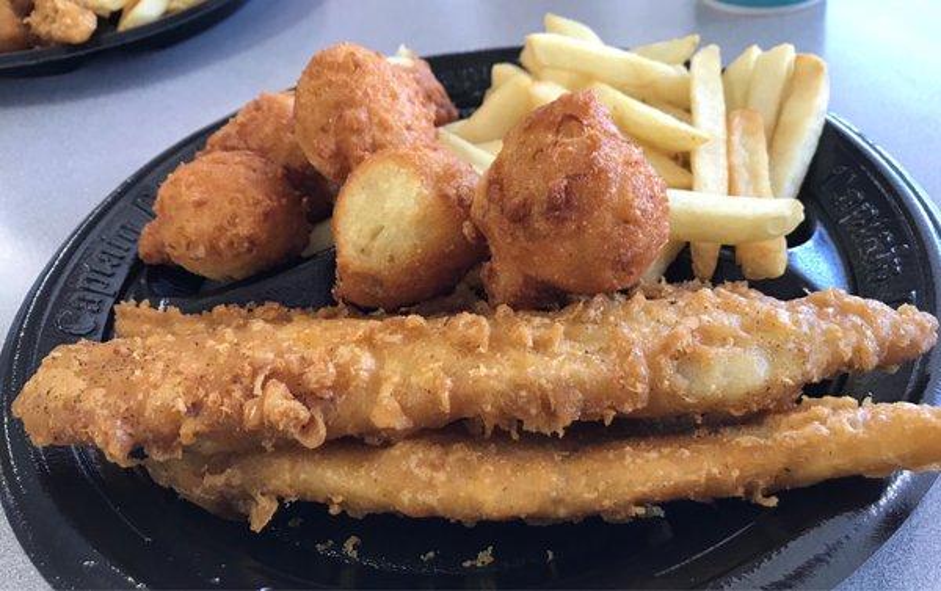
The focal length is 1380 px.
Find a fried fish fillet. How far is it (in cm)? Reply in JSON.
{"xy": [452, 366], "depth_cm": 29.8}
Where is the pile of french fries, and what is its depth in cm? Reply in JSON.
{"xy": [681, 130], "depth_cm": 37.2}
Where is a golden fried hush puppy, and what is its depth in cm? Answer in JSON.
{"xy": [568, 207], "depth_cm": 30.5}
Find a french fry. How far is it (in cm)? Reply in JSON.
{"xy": [711, 149], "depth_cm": 37.5}
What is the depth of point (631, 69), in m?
0.397
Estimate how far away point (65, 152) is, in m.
0.511
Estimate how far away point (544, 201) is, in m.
0.306
